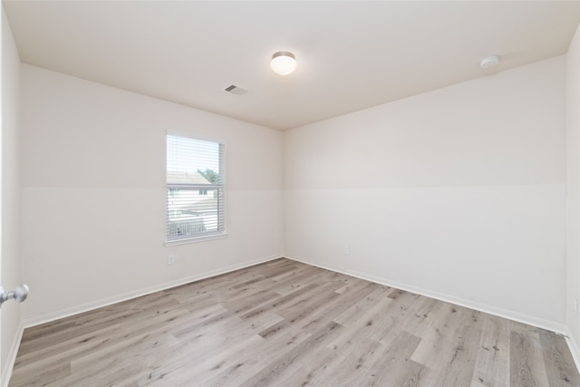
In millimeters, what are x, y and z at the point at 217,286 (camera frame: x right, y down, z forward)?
(-976, 1264, 3457)

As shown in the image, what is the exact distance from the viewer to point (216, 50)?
2.26 meters

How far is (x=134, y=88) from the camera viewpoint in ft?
9.85

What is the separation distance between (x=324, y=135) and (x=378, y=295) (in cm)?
256

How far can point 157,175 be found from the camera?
3.33 m

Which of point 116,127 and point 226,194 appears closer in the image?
point 116,127

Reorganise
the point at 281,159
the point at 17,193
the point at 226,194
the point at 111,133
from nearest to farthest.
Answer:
the point at 17,193, the point at 111,133, the point at 226,194, the point at 281,159

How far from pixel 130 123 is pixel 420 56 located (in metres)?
3.27

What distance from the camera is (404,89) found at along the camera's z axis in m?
3.07

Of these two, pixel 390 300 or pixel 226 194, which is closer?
pixel 390 300

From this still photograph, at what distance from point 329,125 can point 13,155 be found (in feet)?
12.2

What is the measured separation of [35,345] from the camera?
2.18m

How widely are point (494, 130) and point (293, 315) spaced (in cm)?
289

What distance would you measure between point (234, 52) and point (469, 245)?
317 centimetres

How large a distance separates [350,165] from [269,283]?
6.96ft

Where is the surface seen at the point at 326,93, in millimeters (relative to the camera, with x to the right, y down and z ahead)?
(459, -1246, 3191)

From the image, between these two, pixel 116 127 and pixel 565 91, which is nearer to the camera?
pixel 565 91

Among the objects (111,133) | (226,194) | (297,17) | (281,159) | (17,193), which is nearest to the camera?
(297,17)

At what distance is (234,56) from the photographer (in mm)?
2355

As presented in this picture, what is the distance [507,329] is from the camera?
2.41 metres

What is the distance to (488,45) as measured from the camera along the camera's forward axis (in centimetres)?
222

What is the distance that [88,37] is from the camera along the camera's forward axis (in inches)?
82.2

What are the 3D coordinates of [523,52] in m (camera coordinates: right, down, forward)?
(2.12, -1.28, 2.32)
